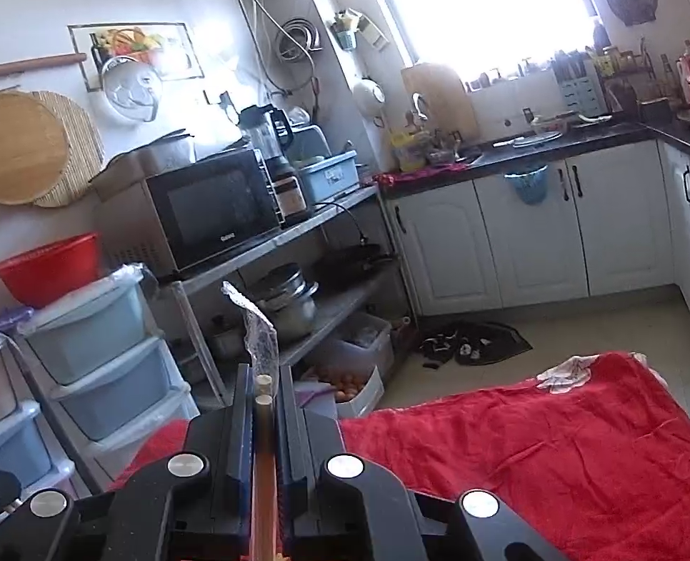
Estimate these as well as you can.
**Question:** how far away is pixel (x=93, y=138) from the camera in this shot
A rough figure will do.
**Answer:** 121 cm

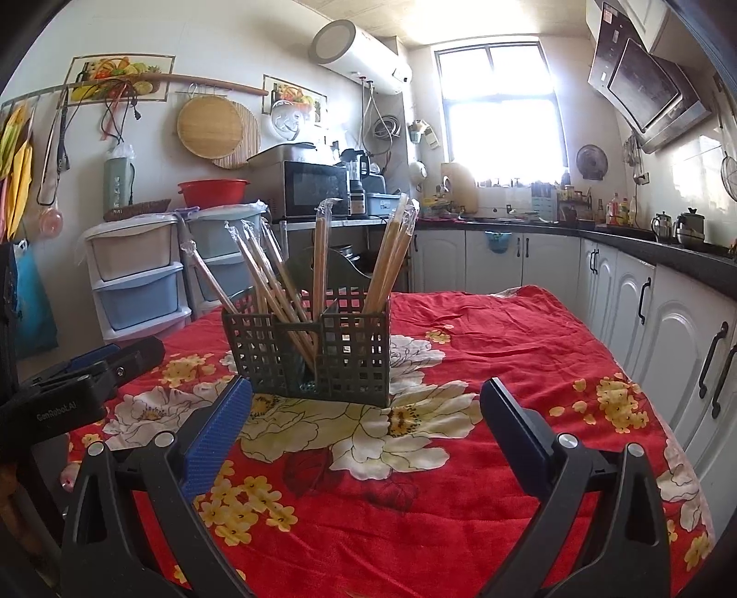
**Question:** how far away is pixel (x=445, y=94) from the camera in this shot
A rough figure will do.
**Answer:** 216 cm

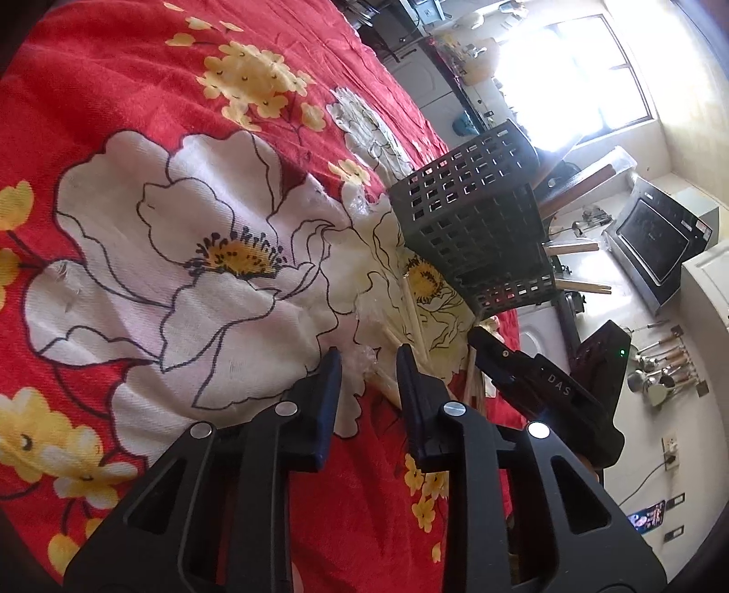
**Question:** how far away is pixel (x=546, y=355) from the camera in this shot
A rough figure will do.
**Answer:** 70 cm

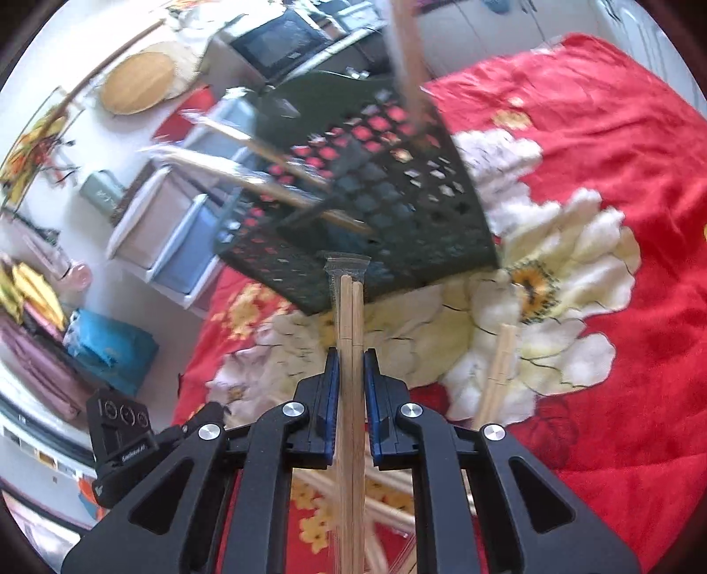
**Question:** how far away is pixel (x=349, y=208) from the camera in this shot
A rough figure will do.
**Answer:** 14 cm

